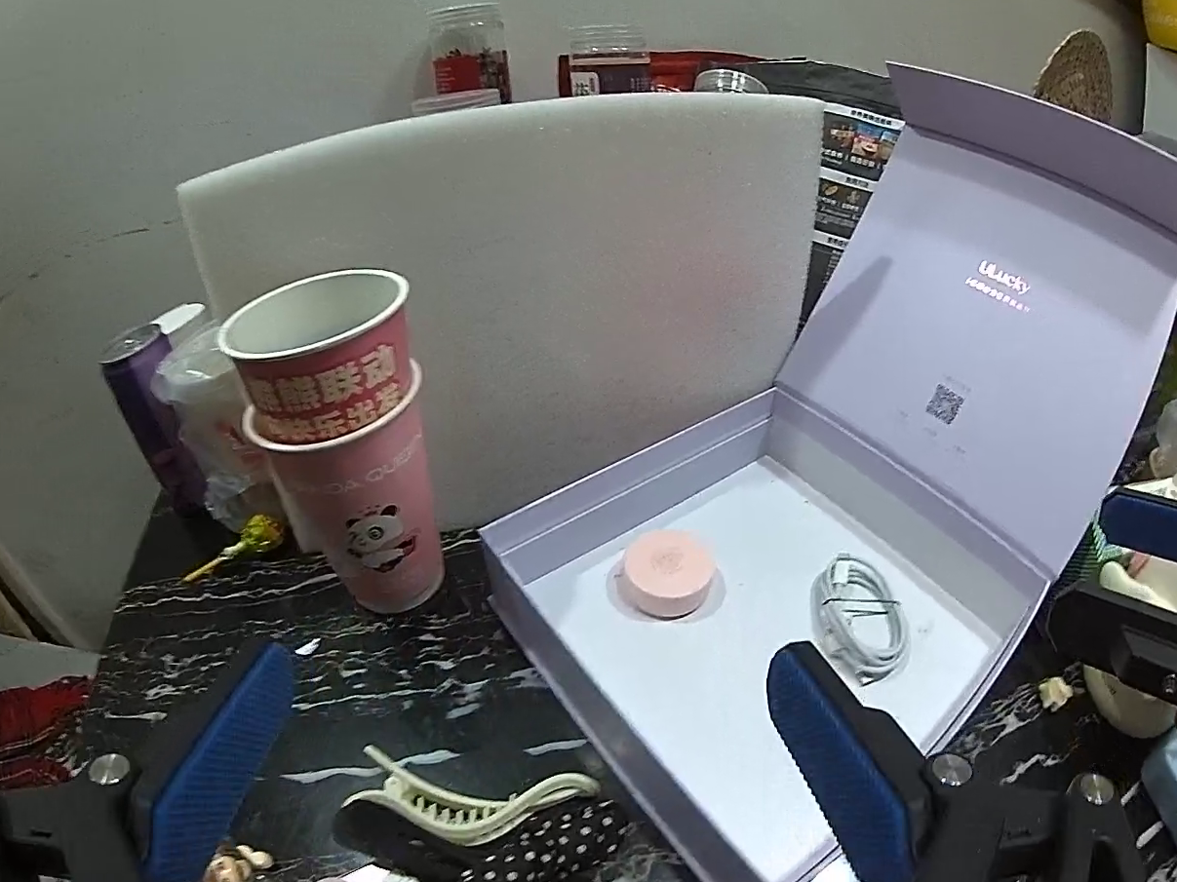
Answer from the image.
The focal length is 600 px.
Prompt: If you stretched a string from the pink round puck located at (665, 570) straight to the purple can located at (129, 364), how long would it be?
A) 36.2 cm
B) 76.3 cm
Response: A) 36.2 cm

